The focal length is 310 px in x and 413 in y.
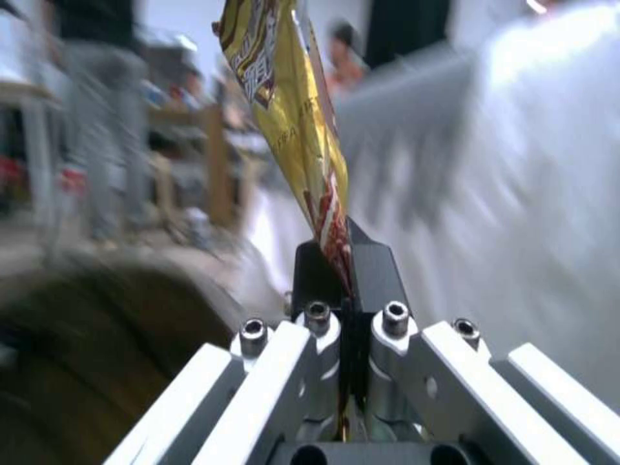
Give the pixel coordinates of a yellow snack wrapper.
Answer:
(293, 123)

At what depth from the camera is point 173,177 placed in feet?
5.687
